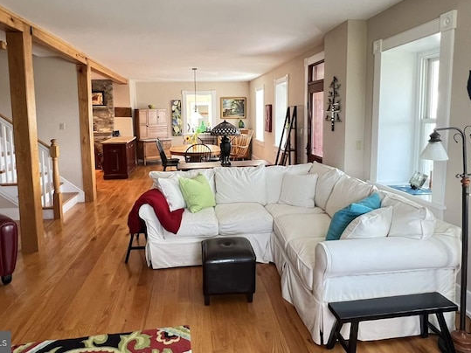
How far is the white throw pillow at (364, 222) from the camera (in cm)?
217.2
